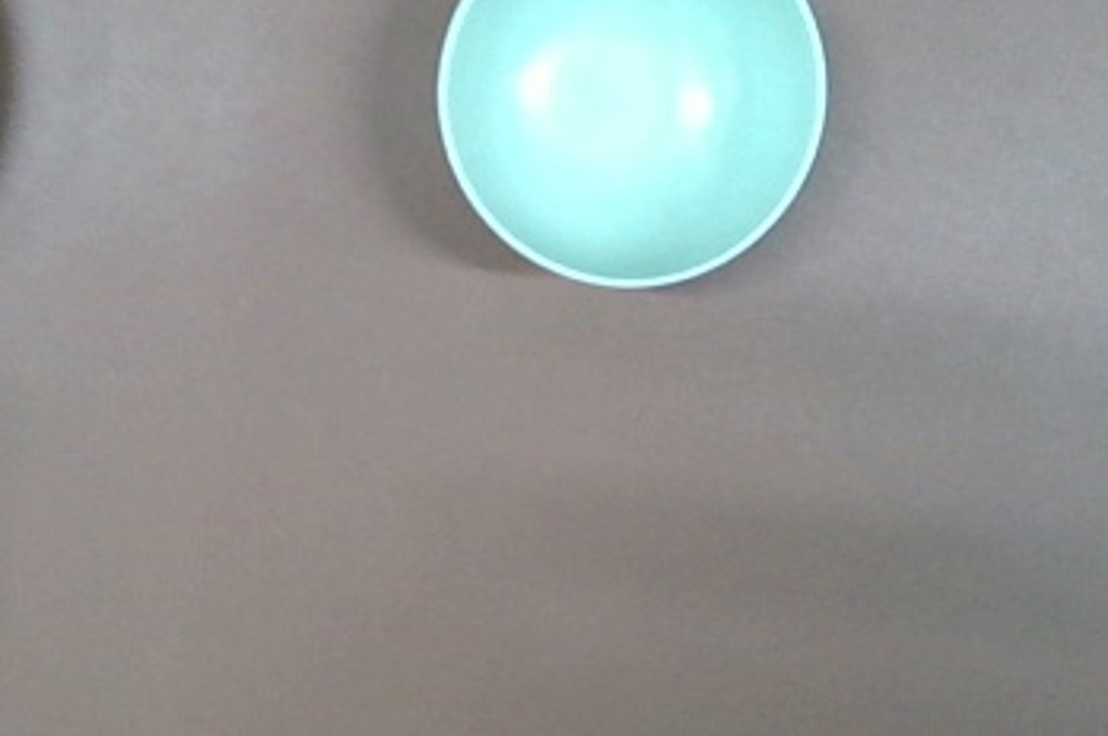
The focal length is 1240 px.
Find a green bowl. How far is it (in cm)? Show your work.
Position in the image: (633, 68)
Edge pixels: (439, 92), (823, 92)
Apparent span = 823 - 439 = 384 px
Physical span ≈ 13.4 cm
Depth = focal length * physical span / apparent span = 1240 * 13.4 / 384 = 43.3 cm
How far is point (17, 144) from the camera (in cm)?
48.1
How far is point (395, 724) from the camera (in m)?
0.51
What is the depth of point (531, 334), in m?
0.49
